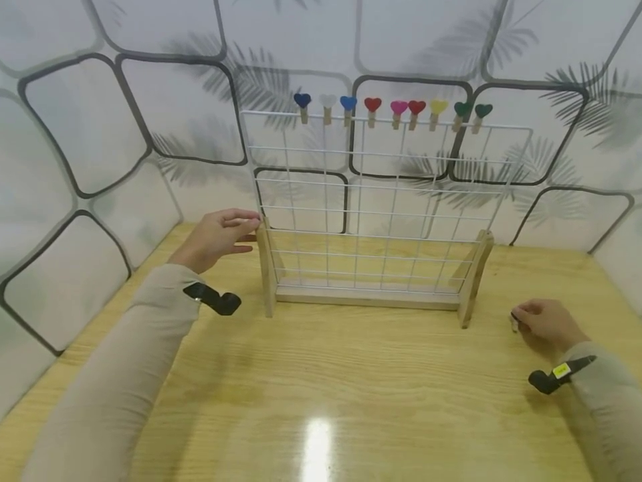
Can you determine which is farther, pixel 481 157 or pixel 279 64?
pixel 481 157

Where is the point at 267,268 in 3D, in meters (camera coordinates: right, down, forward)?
(-0.086, 0.050, 0.533)

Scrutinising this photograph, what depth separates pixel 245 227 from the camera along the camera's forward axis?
47.6 cm

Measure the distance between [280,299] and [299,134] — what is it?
0.338 meters

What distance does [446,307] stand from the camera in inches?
22.79

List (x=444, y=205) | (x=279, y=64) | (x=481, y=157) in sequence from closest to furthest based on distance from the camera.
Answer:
(x=279, y=64) < (x=481, y=157) < (x=444, y=205)

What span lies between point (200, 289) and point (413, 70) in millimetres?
459

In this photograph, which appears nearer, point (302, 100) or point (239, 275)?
point (302, 100)

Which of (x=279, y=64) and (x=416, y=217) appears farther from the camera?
(x=416, y=217)

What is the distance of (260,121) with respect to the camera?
0.575m

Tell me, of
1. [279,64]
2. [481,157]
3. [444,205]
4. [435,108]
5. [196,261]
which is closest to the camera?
[435,108]

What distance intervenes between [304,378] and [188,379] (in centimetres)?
16.8

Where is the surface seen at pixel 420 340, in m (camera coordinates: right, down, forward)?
(0.170, 0.188, 0.533)

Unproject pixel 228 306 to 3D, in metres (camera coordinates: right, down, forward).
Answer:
(-0.118, 0.094, 0.431)

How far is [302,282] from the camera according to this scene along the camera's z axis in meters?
0.603

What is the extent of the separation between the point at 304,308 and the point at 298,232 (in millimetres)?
217

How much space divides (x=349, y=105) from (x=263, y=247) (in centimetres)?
26.7

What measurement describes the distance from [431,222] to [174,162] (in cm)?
55.2

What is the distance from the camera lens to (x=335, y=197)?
26.69 inches

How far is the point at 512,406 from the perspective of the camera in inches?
17.38

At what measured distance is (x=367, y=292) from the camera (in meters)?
0.590

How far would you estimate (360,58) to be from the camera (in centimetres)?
47.5

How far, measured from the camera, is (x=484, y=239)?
1.532 feet
